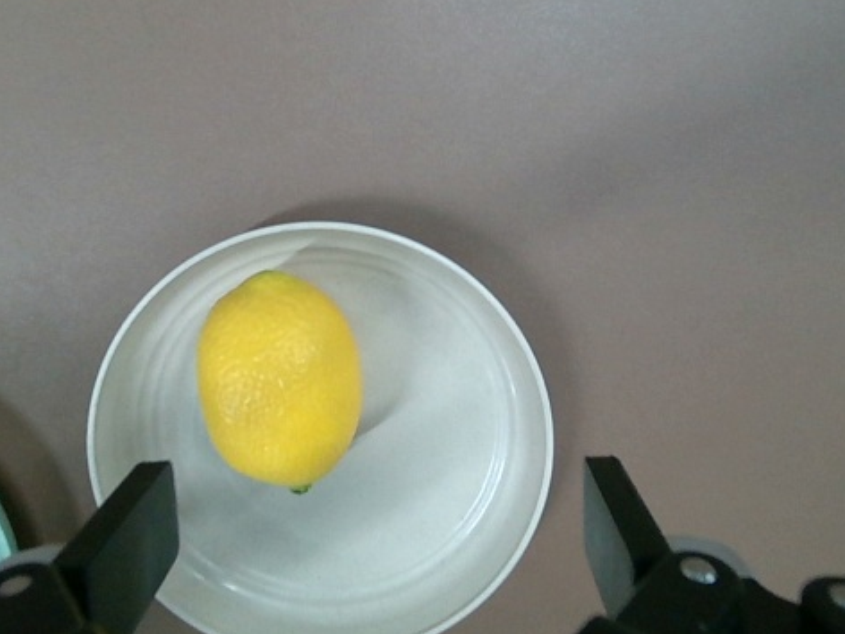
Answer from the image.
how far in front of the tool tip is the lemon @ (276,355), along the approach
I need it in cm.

around 8.9 cm

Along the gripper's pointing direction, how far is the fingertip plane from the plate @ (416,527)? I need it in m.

around 0.141 m

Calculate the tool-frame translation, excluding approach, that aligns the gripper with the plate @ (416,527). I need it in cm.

0.7 cm to the right and 10.0 cm down

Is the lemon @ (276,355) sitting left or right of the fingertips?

left

